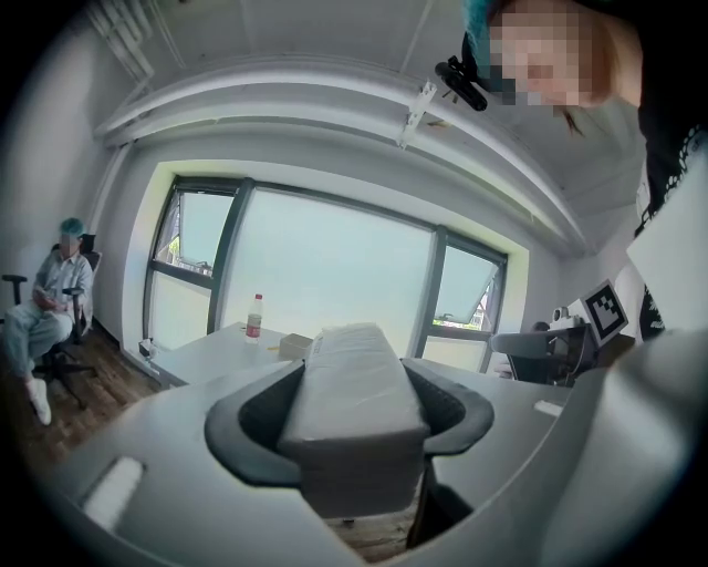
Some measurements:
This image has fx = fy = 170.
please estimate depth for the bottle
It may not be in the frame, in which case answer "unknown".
Its depth is about 0.65m.
